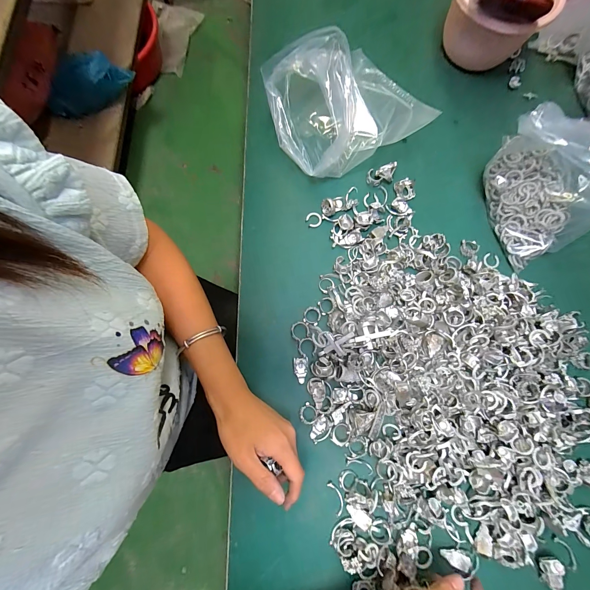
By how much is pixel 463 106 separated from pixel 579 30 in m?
0.205

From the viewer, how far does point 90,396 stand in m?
0.193

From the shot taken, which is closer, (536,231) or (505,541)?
(505,541)

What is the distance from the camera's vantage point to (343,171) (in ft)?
1.329

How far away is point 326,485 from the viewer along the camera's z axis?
0.334 m

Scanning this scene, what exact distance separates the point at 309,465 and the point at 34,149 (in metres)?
0.379

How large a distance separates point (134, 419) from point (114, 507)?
2.23 inches

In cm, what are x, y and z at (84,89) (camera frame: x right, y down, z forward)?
(-68.8, -66.9, 93.6)

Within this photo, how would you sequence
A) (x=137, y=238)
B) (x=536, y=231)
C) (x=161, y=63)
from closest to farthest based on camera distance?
(x=137, y=238)
(x=536, y=231)
(x=161, y=63)

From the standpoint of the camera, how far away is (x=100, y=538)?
19.5cm

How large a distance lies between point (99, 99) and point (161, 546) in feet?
4.874

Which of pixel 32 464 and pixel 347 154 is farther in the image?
pixel 347 154

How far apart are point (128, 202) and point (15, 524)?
0.258m

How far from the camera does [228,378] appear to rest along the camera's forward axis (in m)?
0.317

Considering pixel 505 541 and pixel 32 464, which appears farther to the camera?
pixel 505 541

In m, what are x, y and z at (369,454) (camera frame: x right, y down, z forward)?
(0.087, 0.187, 0.335)

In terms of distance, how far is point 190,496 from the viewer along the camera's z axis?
3.156 ft

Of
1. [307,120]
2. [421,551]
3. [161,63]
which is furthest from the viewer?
[161,63]

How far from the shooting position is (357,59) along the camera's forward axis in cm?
43.7

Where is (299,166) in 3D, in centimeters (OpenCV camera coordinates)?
(0.7, -18.4, 40.9)

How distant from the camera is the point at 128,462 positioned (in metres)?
0.207

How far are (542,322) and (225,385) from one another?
15.24 inches

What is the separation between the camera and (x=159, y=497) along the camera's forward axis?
0.943 meters
